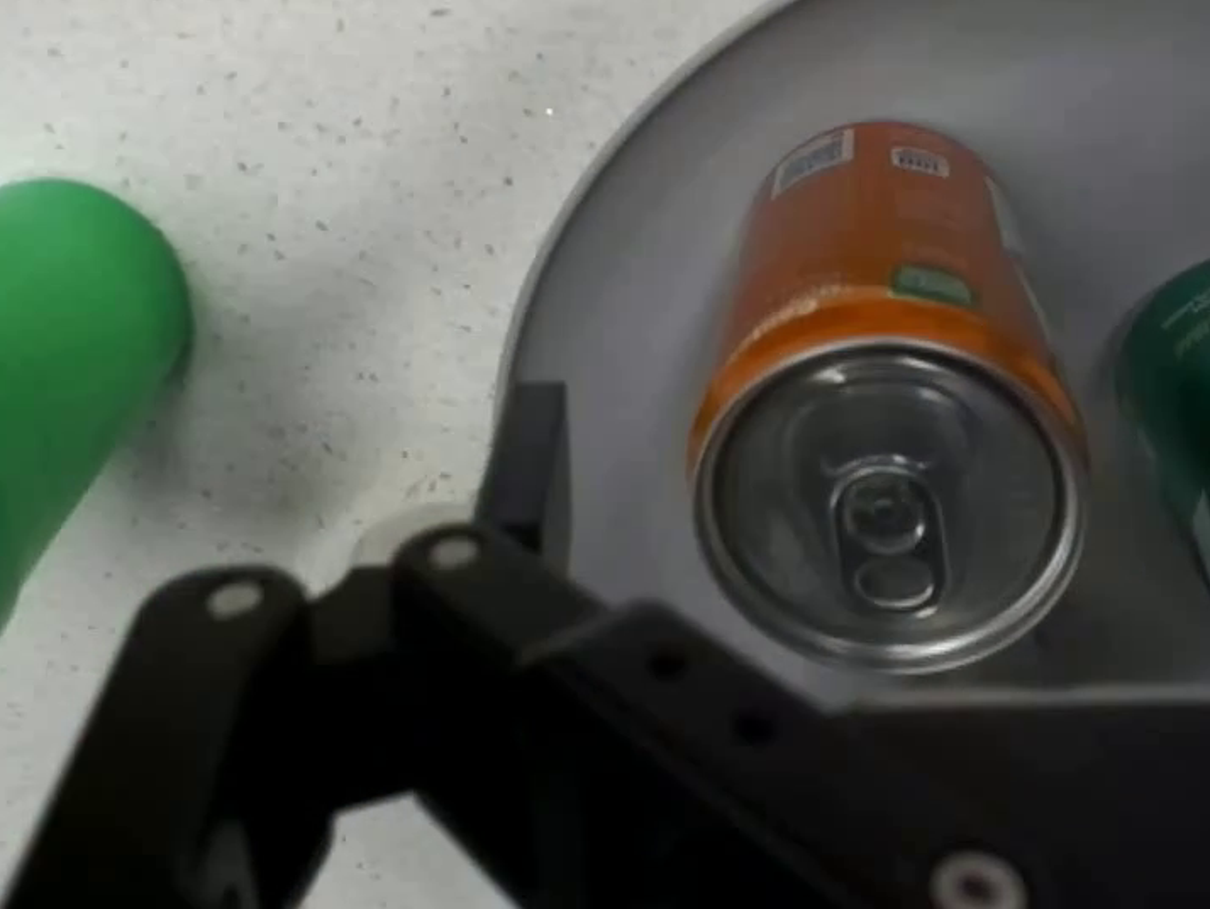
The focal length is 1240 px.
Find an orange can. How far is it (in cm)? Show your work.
Position in the image: (887, 462)
Edges: (704, 401), (1068, 392)
Apparent size = √((1068 - 704)² + (401 - 392)²) = 364 px
Real size ≈ 4.9 cm
Depth = focal length × real size / apparent size = 1240 × 4.9 / 364 = 16.7 cm
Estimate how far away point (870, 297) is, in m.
0.171
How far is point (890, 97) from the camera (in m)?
0.249
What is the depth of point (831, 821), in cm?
7.5
